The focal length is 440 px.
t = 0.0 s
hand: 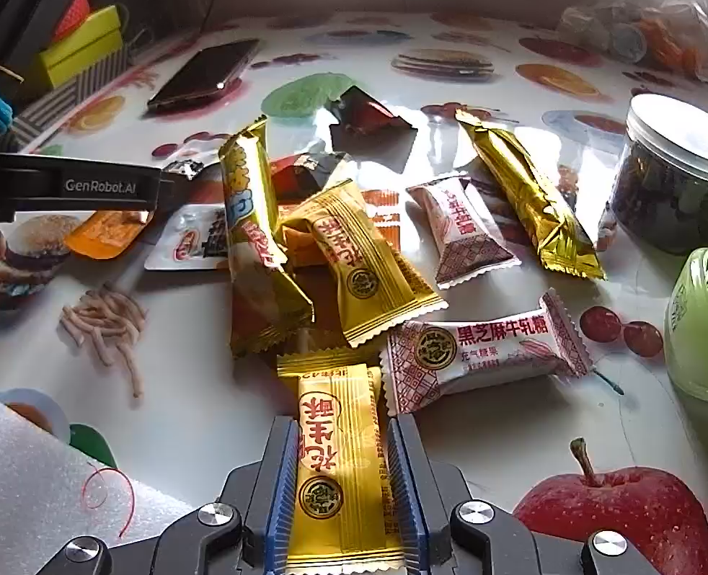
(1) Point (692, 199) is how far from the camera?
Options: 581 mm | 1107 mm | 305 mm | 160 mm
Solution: 160 mm
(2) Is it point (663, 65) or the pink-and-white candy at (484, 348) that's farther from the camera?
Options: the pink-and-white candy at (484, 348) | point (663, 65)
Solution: point (663, 65)
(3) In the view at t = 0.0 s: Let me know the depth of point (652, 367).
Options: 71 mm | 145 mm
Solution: 145 mm
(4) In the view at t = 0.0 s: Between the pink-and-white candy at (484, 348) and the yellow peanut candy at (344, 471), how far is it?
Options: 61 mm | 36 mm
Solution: 61 mm
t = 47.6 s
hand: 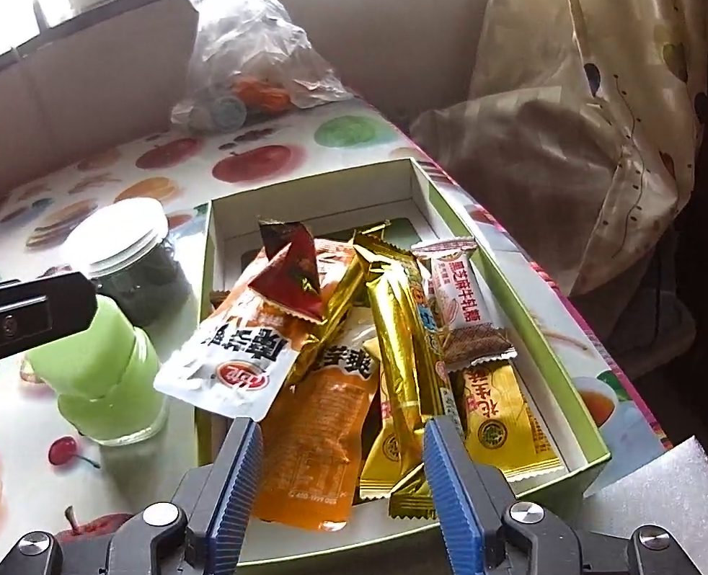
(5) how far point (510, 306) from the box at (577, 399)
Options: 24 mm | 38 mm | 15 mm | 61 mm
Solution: 61 mm
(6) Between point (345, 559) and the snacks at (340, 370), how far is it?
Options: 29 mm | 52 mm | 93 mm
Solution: 93 mm
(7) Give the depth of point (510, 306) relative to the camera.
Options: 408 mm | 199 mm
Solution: 199 mm
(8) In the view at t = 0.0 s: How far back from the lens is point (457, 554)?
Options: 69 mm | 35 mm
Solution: 69 mm
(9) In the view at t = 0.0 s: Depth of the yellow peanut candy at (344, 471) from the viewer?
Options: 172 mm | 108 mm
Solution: 108 mm
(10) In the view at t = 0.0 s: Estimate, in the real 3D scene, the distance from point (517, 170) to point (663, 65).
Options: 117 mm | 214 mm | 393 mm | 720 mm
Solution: 393 mm
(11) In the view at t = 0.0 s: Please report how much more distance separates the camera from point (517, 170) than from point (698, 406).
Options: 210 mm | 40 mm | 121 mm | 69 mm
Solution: 69 mm
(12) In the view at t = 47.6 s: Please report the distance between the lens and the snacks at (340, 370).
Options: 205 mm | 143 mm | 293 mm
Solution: 205 mm
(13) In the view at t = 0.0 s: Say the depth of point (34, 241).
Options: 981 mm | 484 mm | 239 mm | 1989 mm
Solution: 239 mm
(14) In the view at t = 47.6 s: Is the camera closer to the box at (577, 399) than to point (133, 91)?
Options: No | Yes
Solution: Yes
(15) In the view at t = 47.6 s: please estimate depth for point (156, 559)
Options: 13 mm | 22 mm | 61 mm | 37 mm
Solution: 61 mm
